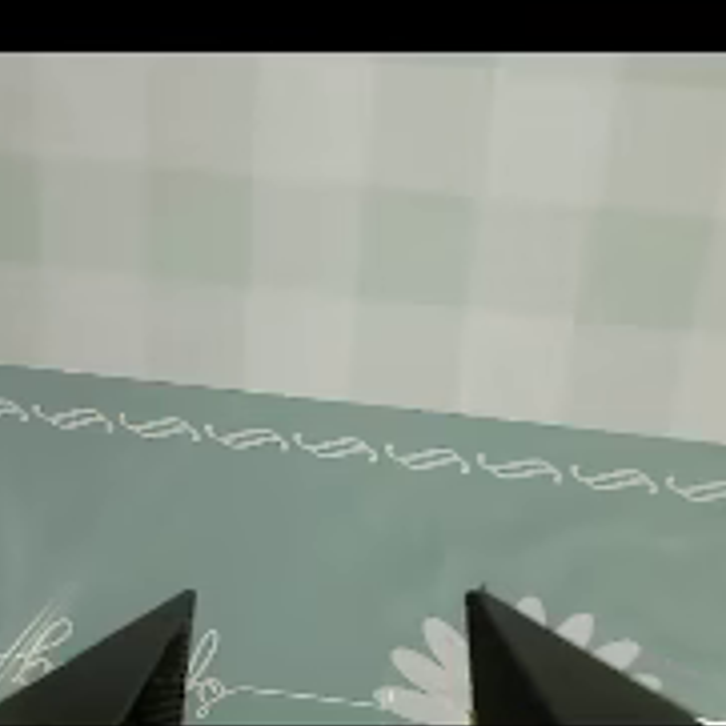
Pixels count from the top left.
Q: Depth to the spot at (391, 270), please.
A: About 340 mm from the camera.
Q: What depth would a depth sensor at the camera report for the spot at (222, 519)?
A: Its depth is about 372 mm.
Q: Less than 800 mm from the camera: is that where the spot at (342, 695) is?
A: Yes
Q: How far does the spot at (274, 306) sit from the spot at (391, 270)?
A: About 46 mm.
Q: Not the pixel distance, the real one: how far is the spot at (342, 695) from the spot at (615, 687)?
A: Straight line: 267 mm.
